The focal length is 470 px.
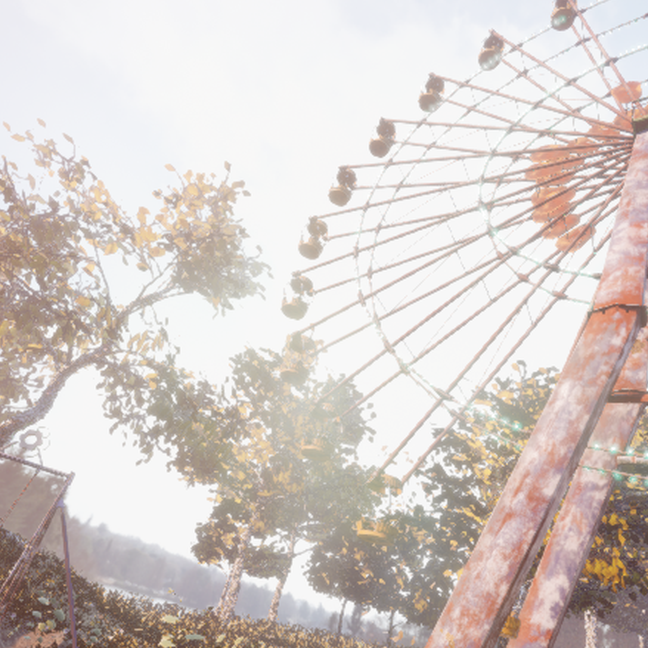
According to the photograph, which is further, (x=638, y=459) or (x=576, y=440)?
(x=638, y=459)

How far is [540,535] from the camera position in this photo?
12.9m

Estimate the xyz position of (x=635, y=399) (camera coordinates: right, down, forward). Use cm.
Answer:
(1012, 249, 1472)

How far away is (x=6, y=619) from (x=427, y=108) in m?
42.4

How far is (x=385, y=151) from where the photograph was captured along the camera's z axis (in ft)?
126

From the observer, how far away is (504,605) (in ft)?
39.0

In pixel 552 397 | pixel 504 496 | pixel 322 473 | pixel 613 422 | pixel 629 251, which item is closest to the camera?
pixel 504 496

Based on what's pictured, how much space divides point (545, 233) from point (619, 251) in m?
8.15

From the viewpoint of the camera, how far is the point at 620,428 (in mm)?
19029

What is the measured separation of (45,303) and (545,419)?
1112 inches

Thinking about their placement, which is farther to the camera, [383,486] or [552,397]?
[383,486]

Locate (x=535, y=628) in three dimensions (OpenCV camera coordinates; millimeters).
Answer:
(8030, 11567, 16777)

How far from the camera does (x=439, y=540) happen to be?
102 feet

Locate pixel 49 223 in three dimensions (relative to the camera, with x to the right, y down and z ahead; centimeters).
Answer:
(-1789, -640, 3236)

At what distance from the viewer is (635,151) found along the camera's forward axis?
21.6m

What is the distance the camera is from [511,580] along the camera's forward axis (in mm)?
11962

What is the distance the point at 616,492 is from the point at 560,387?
11.3 m

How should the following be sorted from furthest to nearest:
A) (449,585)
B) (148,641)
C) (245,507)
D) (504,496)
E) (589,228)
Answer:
(245,507), (449,585), (148,641), (589,228), (504,496)

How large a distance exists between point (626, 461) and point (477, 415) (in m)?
11.8

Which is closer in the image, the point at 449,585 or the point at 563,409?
the point at 563,409

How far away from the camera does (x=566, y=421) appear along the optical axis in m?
14.0

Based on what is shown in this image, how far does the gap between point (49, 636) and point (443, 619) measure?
2009 cm

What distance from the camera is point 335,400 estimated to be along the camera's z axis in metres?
54.3
